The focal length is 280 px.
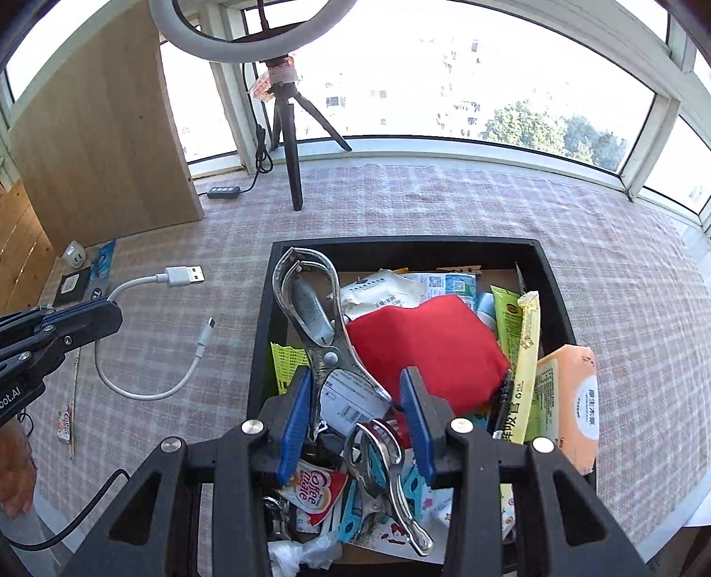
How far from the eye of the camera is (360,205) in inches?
15.58

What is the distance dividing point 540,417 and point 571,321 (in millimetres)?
166

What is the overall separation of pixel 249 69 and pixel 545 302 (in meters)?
0.527

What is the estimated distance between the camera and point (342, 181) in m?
0.431

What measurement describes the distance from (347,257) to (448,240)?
0.113 metres

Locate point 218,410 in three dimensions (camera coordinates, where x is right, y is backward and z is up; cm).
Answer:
(-14.4, -25.0, -12.6)

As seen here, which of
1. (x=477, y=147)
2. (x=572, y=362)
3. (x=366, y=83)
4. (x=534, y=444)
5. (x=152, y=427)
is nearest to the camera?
(x=534, y=444)

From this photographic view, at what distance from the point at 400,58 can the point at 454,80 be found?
9.8 cm

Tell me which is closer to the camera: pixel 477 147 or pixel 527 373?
pixel 527 373

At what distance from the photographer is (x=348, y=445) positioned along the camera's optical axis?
0.174 metres

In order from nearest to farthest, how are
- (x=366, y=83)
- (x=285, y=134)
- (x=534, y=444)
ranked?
(x=534, y=444) → (x=285, y=134) → (x=366, y=83)

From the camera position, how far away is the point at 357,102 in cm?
41.6

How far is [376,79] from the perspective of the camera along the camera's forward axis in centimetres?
37.6

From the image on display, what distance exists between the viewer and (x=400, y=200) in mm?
399

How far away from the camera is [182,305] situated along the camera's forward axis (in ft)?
1.055

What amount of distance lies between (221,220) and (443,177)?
0.364m

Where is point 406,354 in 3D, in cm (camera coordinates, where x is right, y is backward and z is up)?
(3.4, -18.5, -4.5)

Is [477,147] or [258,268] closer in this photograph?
[258,268]

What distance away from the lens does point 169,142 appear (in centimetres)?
30.4

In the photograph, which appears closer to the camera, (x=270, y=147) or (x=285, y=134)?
(x=285, y=134)

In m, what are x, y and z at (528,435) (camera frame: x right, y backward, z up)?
(0.141, -0.175, -0.119)

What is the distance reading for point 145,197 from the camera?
0.364 m

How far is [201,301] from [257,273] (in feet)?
0.275
